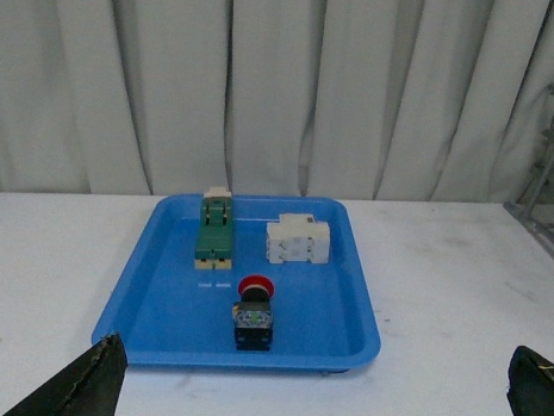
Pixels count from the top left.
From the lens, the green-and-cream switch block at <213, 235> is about 59.3 cm away.
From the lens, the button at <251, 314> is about 45.2 cm away.
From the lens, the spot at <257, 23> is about 62.9 cm away.
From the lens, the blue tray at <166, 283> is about 54.5 cm away.
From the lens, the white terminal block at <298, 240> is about 58.1 cm away.
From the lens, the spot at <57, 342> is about 45.6 cm away.
